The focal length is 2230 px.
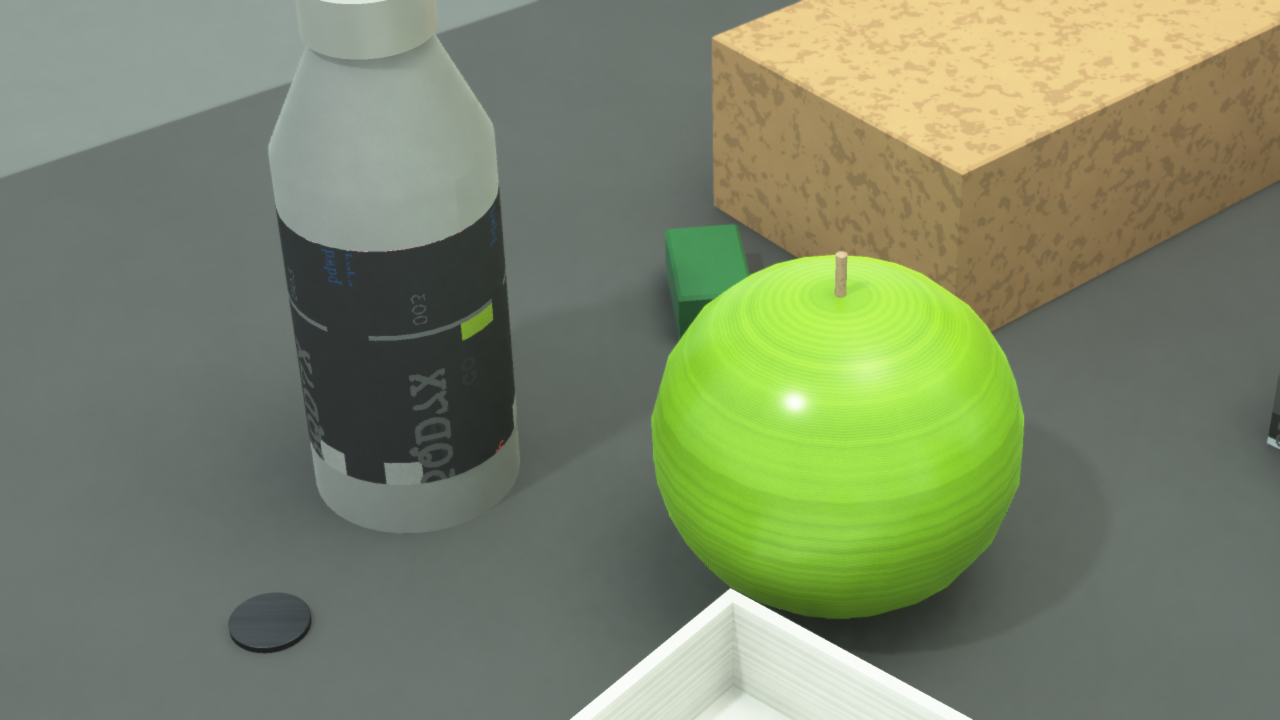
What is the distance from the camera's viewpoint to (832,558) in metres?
0.466

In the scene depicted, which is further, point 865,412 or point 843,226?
point 843,226

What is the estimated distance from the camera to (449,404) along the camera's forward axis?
51.7cm

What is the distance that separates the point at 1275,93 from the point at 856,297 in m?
0.214

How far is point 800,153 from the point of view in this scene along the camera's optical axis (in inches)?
23.89

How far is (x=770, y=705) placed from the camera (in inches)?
18.87

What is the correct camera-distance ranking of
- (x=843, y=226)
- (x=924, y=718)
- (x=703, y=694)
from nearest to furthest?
(x=924, y=718) → (x=703, y=694) → (x=843, y=226)

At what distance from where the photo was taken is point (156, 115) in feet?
7.872

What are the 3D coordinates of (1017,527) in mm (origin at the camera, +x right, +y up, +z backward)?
(90, -40, -531)

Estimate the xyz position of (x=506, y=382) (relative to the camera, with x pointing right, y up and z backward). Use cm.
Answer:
(-3.2, -0.5, -53.2)

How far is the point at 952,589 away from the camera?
1.684 ft

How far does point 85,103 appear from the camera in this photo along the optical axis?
7.959 feet

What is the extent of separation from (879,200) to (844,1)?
7.6 cm

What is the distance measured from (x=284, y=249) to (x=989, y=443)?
0.539ft

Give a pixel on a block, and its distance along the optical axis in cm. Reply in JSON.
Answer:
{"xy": [702, 267], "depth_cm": 59.9}

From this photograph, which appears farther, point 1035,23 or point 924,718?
point 1035,23

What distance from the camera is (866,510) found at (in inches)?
18.14

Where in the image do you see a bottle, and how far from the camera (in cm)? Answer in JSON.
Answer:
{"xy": [395, 270], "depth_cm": 49.2}

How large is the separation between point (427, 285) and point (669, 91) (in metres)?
0.231
